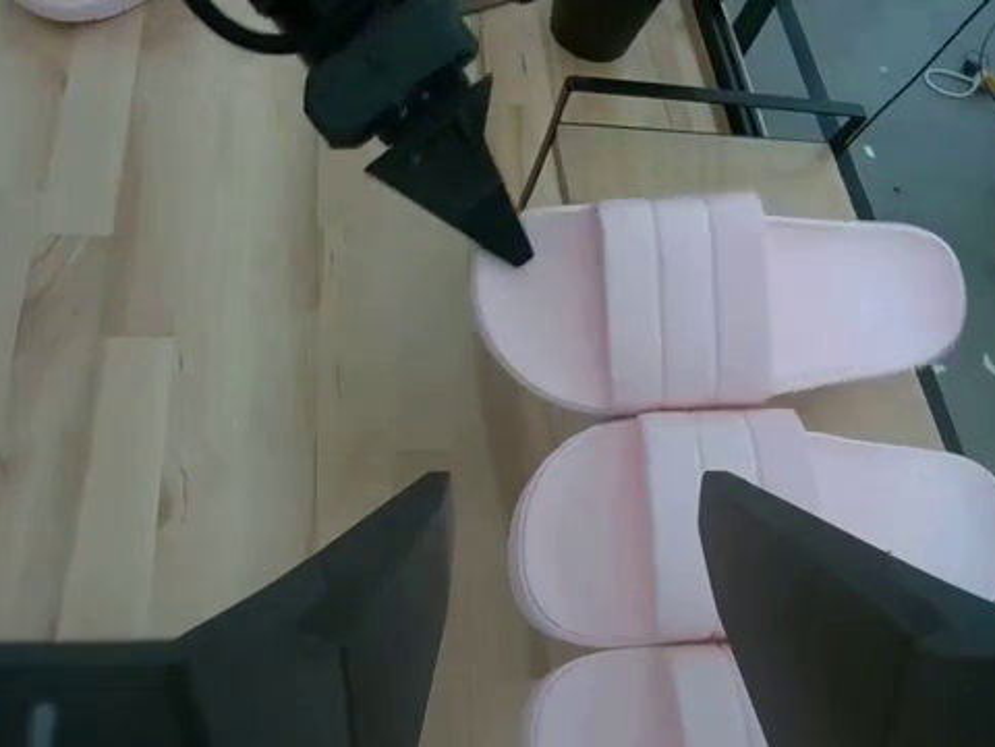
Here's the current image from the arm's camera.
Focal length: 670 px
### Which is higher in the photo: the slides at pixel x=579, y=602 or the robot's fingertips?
The robot's fingertips.

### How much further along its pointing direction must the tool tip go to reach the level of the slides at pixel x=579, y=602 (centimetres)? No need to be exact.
About 12 centimeters.

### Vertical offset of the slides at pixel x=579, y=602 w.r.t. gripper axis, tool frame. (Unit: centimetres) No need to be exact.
Down: 12 centimeters.

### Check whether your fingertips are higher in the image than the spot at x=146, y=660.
Yes.

